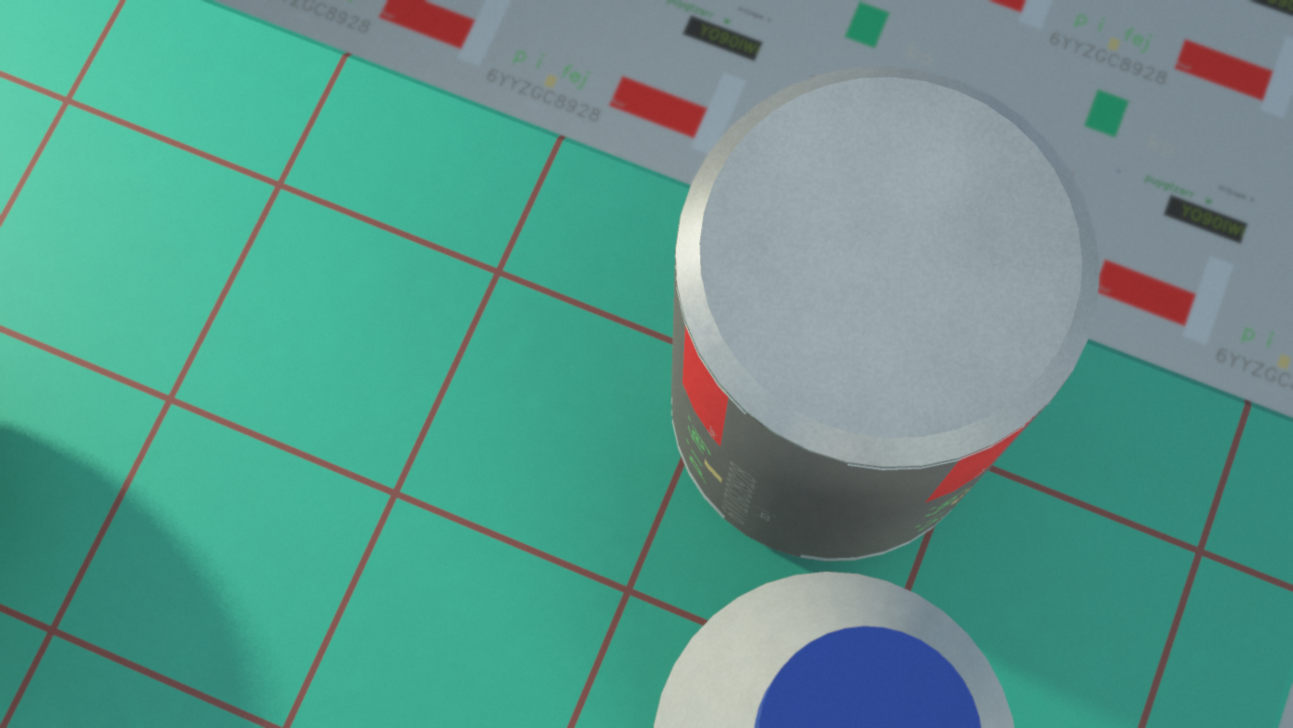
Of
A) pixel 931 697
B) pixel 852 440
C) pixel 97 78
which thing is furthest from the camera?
pixel 97 78

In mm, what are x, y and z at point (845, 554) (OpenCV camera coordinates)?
(44, 42, 370)

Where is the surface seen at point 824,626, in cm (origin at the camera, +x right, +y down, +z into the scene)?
(2.7, 4.0, 25.2)

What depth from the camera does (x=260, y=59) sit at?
0.418 meters

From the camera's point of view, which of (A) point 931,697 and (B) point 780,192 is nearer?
(A) point 931,697

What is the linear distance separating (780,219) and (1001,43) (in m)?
1.114

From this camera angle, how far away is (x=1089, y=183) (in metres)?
1.312

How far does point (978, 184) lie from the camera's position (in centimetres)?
29.0

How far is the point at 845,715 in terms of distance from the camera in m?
0.223

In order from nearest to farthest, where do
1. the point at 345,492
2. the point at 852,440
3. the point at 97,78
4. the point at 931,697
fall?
the point at 931,697 < the point at 852,440 < the point at 345,492 < the point at 97,78

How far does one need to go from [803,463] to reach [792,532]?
0.212 feet

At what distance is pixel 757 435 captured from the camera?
0.959 feet

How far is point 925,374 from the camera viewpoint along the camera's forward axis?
28.1 centimetres

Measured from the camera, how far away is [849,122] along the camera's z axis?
0.294 meters

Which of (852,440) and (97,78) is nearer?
(852,440)

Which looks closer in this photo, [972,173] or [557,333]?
[972,173]

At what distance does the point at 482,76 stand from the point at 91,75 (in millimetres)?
937

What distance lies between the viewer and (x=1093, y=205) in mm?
1307

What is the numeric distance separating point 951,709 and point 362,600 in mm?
191

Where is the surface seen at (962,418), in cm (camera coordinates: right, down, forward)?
(5.3, 0.9, 27.9)

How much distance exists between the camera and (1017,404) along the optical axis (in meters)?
0.280

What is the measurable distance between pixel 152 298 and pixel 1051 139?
1034 millimetres

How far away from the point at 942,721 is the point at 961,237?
96 millimetres
